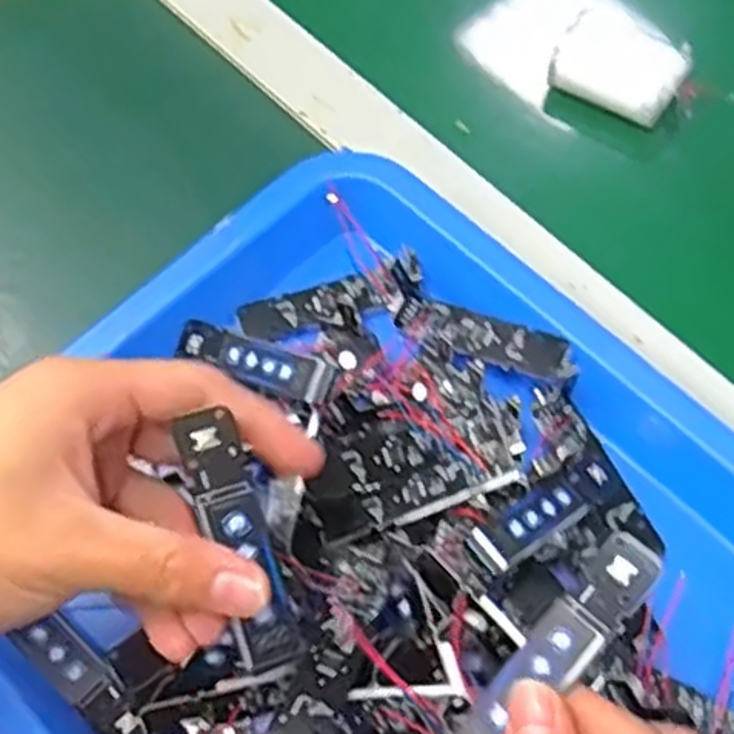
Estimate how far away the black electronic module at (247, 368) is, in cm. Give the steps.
Opposite edges: (179, 339), (332, 387)
Physical size ≈ 6.4 cm
Size in the image = √((332 − 179)² + (387 − 339)²) = 160 px
Focal length ≈ 950 px
Depth = focal length × physical size ÷ size in the image = 950 × 6.4 ÷ 160 = 38.0 cm
